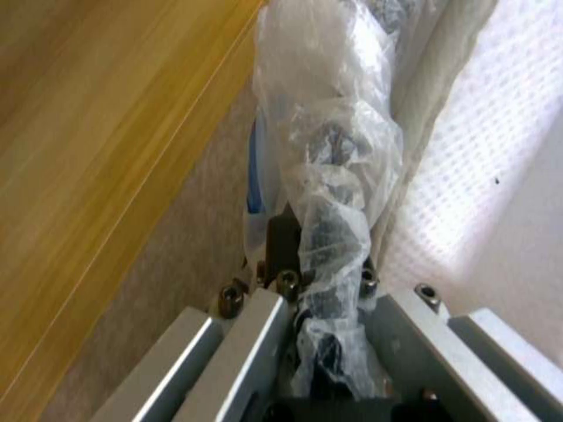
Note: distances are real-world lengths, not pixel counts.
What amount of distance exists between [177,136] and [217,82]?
88 millimetres

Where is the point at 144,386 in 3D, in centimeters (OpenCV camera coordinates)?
(-3.3, 3.2, 7.0)

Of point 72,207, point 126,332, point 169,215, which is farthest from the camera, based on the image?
point 169,215

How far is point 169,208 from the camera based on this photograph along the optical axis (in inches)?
16.80

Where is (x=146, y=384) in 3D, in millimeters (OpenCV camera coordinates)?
(-33, 32, 70)

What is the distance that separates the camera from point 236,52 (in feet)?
1.38

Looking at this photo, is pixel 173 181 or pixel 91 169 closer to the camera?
pixel 91 169

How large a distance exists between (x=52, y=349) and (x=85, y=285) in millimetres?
64

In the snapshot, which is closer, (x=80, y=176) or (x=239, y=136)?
(x=80, y=176)

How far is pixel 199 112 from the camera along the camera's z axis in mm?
396

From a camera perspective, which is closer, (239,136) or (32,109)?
(32,109)

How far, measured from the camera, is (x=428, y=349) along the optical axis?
0.253ft

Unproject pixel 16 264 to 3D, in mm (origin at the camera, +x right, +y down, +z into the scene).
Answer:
(-286, 42, 307)

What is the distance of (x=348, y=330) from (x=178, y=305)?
349 mm

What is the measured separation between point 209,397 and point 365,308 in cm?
5.7

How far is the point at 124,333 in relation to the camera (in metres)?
0.38

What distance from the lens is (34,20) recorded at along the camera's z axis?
0.38 meters

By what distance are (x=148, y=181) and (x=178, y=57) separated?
136mm

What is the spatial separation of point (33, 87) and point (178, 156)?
7.22 inches

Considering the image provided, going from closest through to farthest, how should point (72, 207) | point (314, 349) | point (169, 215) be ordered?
1. point (314, 349)
2. point (72, 207)
3. point (169, 215)

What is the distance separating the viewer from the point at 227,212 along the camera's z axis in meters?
0.44

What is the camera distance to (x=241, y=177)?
17.76 inches

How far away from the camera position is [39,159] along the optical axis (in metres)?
0.34
